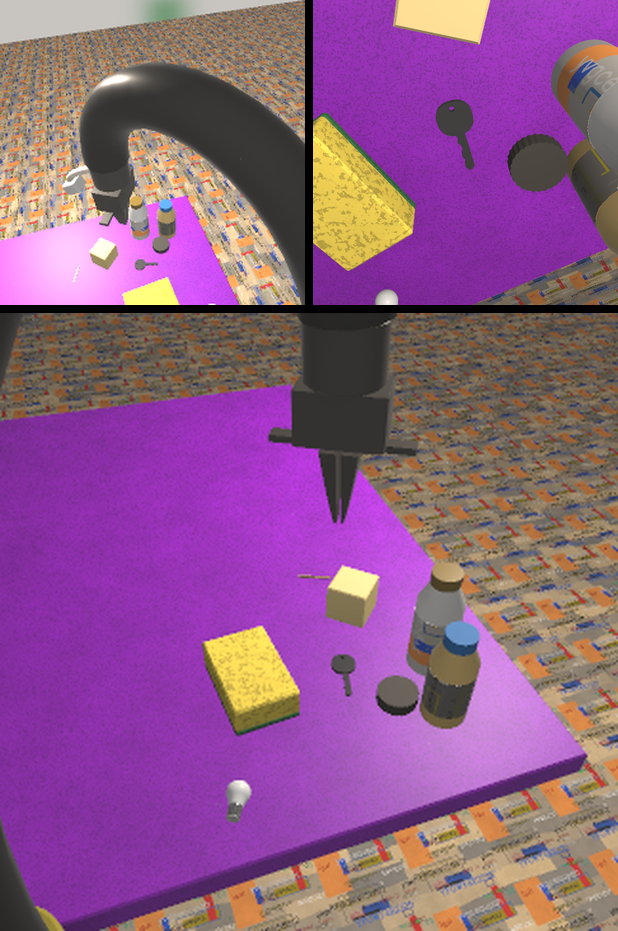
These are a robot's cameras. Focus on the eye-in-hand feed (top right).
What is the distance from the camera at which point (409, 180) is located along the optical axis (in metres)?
0.276

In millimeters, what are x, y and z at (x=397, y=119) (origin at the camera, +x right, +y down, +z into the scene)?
(-48, -23, 251)

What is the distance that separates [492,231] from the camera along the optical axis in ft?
0.998

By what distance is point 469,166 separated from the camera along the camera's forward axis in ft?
0.881

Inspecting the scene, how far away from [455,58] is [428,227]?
141 millimetres

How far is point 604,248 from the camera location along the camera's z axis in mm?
319

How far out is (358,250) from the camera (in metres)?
0.261

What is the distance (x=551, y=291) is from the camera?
149.8cm

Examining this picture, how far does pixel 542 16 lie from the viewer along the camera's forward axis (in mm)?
223

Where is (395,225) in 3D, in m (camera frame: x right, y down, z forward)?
(-0.049, 0.051, 0.252)

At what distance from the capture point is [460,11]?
0.177 metres

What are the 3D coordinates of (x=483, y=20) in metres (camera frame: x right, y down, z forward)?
(0.009, -0.065, 0.180)

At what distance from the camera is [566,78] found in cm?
21.5
